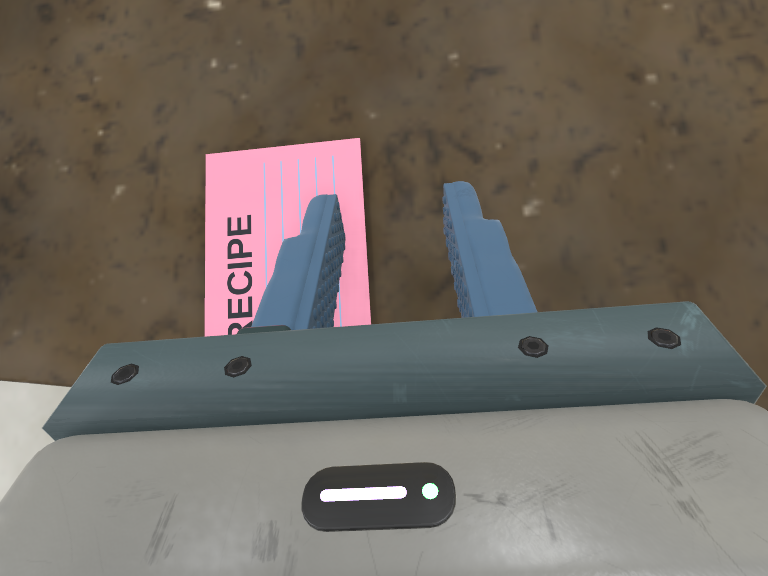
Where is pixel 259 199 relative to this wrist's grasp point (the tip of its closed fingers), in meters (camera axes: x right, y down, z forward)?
(-0.062, -0.013, 0.042)

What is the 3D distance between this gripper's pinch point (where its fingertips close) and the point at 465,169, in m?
0.057

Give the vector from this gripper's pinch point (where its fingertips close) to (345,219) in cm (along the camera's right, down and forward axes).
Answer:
(-2.1, -0.3, 3.6)

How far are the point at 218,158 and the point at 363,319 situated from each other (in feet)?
0.350

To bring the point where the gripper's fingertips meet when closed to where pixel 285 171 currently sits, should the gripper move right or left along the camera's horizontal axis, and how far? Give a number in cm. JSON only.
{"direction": "left", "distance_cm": 5.0}

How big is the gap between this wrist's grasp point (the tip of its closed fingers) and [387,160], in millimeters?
52

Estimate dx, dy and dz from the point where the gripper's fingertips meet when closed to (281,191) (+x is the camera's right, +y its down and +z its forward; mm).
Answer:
(-52, -17, 41)

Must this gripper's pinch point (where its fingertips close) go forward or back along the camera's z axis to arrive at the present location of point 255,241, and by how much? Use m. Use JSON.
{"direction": "forward", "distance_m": 0.038}

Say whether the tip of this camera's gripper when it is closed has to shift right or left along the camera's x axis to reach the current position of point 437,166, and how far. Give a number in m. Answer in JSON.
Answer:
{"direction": "right", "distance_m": 0.022}

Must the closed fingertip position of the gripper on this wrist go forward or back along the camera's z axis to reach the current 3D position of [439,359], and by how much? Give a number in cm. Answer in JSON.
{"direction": "back", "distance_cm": 9.0}

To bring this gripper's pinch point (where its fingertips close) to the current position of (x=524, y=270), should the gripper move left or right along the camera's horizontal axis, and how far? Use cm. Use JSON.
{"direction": "right", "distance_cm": 5.9}

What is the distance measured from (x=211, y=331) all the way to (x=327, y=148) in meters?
0.101

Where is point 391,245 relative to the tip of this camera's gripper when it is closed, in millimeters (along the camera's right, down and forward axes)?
(0, 9, 35)

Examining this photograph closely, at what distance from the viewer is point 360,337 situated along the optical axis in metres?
0.077

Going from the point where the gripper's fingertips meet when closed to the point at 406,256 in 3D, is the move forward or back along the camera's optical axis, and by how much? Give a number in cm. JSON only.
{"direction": "forward", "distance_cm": 3.3}

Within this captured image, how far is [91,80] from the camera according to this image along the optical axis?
0.739ft

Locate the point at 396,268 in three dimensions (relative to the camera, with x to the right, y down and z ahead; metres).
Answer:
(0.006, -0.009, 0.194)

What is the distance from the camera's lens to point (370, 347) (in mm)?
75

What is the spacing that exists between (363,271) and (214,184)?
85 mm

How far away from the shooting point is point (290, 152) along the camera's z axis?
0.674 feet
